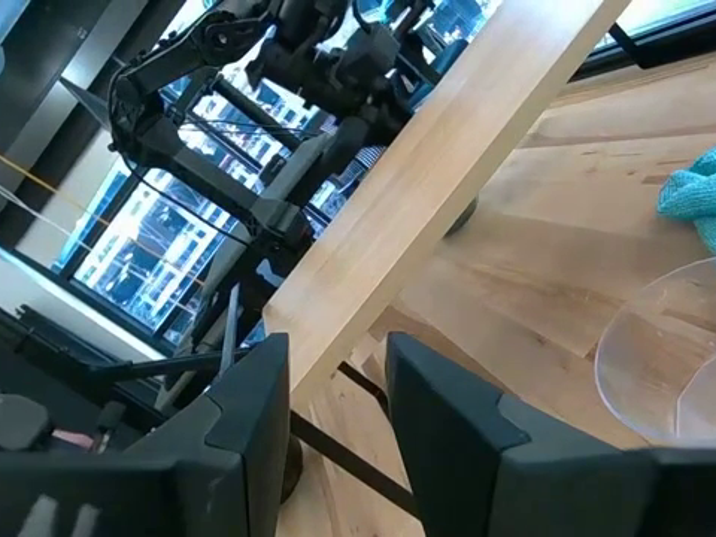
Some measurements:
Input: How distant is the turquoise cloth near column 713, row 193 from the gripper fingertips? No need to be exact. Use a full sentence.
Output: Measured at the fingertips, my distance to the turquoise cloth is 28 cm.
